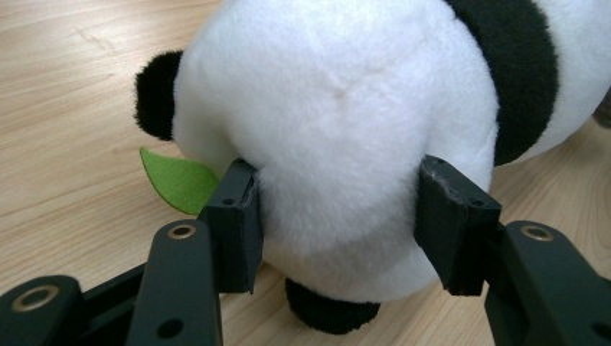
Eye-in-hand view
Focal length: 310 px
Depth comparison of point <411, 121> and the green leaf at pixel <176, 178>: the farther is the green leaf at pixel <176, 178>.
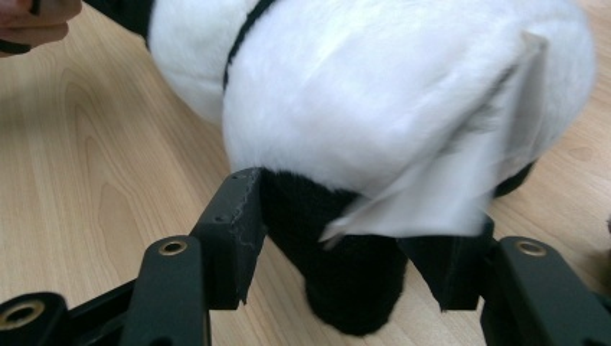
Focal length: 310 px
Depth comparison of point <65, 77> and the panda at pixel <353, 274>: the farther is point <65, 77>.
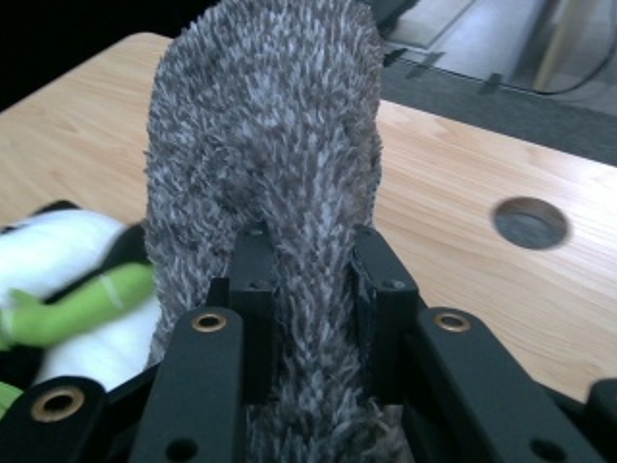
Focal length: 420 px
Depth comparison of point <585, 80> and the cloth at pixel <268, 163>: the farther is point <585, 80>.
